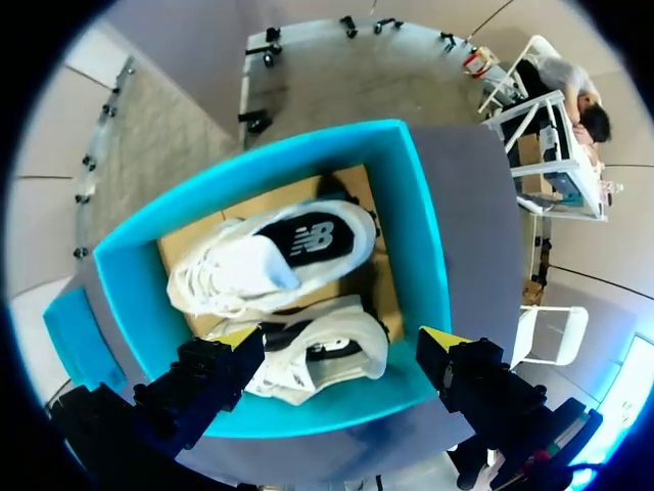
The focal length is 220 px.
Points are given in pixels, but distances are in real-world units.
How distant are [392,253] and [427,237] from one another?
0.363 feet

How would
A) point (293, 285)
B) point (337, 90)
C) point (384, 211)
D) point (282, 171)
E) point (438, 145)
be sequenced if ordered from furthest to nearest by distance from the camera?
point (337, 90)
point (438, 145)
point (384, 211)
point (282, 171)
point (293, 285)

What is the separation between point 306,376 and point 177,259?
0.261 metres

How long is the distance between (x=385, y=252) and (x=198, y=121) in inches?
51.50

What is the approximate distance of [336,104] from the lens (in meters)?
0.960

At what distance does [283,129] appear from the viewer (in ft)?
3.127

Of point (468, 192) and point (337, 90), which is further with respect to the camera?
point (337, 90)

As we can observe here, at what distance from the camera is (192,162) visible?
91.6 cm

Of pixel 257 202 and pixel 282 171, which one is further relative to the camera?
pixel 257 202

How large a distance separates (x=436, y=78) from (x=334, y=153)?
1.482 metres

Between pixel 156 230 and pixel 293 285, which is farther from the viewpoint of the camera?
pixel 156 230

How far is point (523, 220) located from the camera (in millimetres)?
1224

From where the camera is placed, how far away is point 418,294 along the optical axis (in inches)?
9.20

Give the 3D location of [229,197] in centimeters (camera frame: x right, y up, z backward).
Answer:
(-13.2, 6.4, -22.6)

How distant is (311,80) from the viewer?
3.019ft

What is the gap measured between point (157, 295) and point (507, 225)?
636mm

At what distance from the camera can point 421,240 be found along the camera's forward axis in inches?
7.46

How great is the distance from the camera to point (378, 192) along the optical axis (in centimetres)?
26.5

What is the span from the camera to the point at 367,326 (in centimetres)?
22.9

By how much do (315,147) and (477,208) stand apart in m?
0.308

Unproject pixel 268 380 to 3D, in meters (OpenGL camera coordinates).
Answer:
(-0.086, -0.152, -0.212)

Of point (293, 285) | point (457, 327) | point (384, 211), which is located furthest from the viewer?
point (457, 327)

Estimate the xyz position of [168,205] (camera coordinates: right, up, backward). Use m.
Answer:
(-0.159, 0.043, -0.147)
